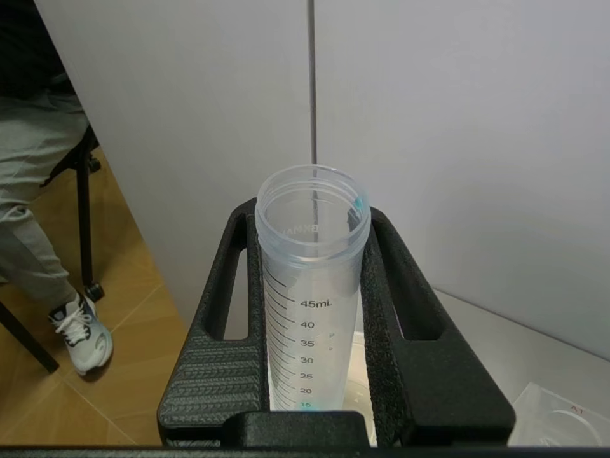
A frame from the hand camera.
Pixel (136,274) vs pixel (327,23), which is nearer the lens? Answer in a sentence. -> Pixel (327,23) is closest.
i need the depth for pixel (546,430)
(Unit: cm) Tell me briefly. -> Approximately 29.2 cm.
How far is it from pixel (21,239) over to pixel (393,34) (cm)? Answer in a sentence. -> The distance is about 105.0 cm.
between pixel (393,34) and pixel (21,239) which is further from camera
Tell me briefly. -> Farther: pixel (21,239)
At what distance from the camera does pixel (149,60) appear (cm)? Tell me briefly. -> Estimated at 43.3 cm.
